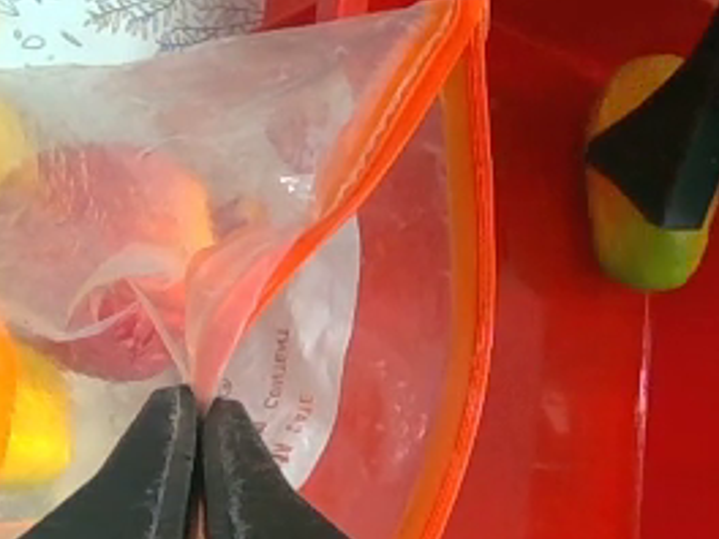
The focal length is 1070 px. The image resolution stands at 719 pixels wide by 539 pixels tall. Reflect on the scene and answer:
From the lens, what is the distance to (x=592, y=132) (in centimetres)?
52.6

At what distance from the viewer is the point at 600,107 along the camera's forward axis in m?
0.519

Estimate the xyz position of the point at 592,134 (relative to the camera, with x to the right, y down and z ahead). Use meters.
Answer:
(0.108, -0.063, 0.525)

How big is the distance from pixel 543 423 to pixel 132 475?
1.406 feet

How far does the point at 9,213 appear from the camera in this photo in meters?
0.252

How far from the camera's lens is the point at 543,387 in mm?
519

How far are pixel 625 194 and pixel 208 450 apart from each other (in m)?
0.375

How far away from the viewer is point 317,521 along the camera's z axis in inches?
3.80

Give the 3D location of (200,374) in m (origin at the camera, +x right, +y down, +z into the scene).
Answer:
(-0.021, 0.014, 0.139)

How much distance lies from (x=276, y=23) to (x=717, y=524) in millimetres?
307

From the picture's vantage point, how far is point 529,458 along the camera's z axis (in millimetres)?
510

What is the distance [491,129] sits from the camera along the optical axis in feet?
1.679

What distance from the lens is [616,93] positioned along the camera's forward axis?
509 millimetres

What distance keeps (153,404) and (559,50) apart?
44.4 centimetres

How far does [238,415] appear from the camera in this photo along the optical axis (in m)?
0.131

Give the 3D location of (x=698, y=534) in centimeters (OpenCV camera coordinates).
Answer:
(15.7, 12.5, 52.3)
